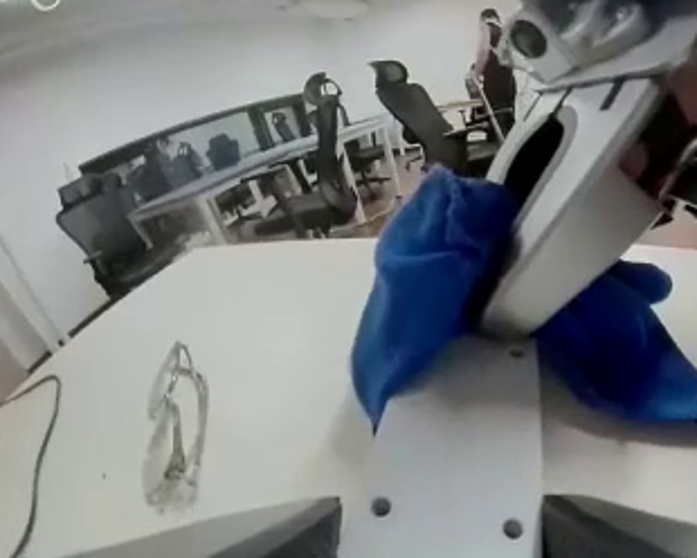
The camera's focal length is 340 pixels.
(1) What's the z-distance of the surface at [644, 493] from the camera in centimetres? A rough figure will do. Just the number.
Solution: 8
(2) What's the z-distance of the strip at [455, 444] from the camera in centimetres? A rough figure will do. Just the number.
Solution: 9
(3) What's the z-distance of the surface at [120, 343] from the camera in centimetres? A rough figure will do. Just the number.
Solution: 36
